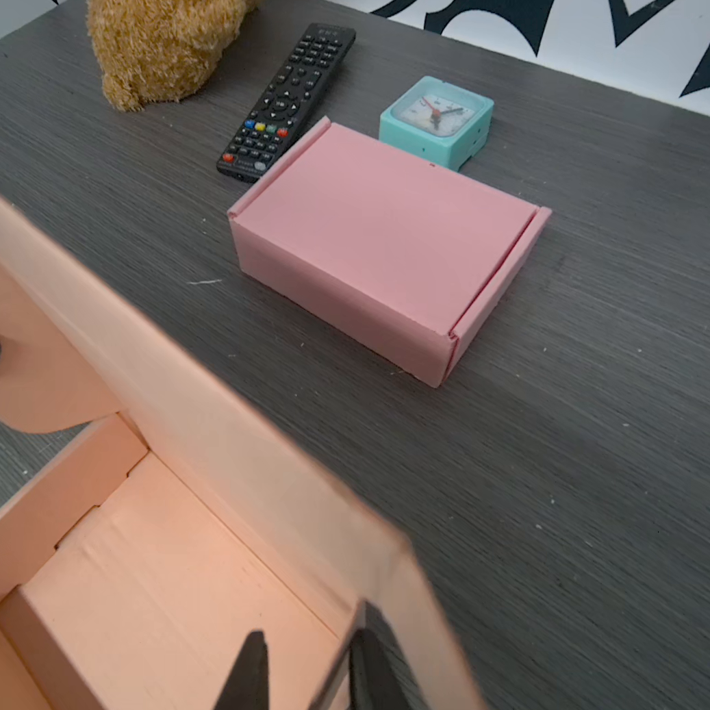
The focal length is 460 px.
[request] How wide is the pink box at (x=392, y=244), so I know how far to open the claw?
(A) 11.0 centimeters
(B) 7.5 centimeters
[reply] (A) 11.0 centimeters
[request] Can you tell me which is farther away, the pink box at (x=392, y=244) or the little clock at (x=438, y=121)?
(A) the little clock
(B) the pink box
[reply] (A) the little clock
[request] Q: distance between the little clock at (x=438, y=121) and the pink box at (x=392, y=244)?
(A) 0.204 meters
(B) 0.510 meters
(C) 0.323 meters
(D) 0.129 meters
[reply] (D) 0.129 meters
